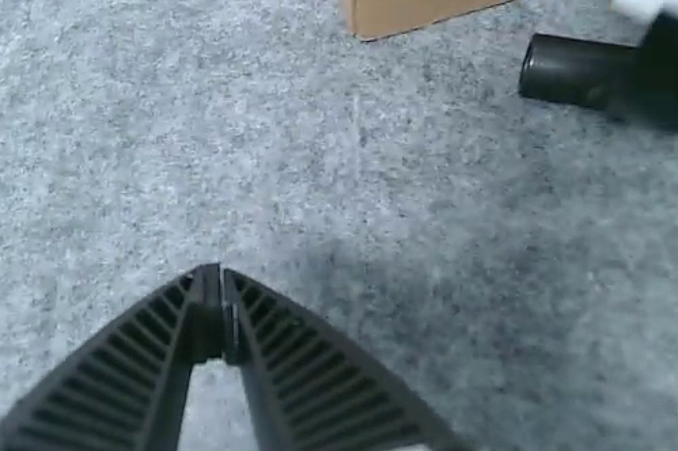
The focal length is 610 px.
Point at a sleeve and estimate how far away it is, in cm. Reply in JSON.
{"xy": [567, 72], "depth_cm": 16.9}
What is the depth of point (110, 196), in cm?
19.3
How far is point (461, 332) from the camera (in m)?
0.16
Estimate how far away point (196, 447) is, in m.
0.16
